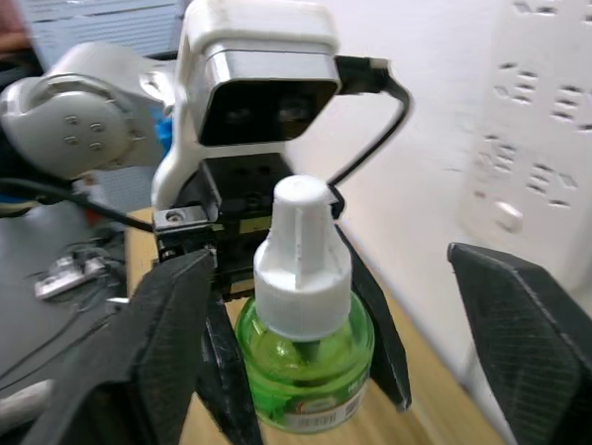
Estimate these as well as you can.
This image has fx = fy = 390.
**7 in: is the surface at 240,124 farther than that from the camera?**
no

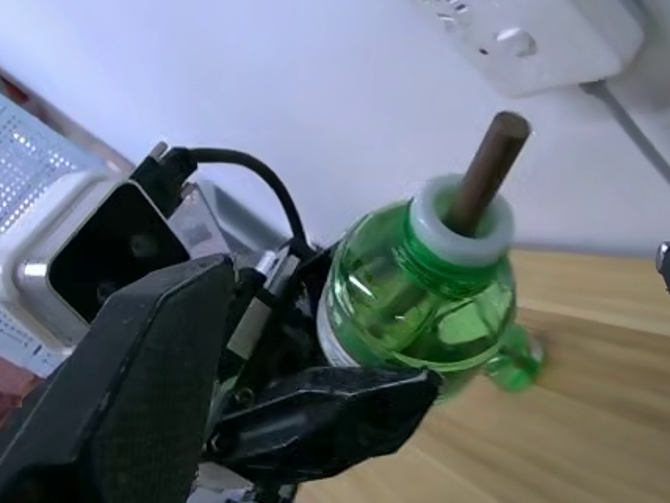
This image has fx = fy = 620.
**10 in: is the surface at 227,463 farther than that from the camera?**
no

